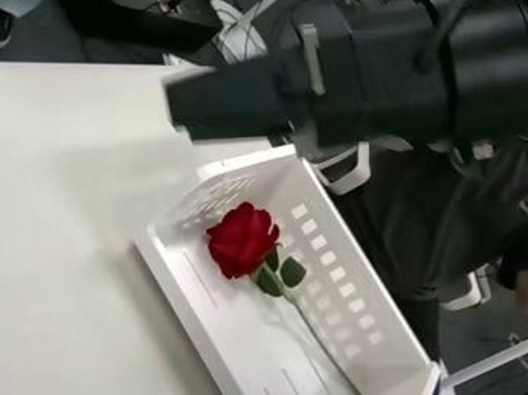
> Could you tell me whether the red rose would fit into a gap 20 cm wide?
Yes.
> Range to the red rose?
70.6 cm.
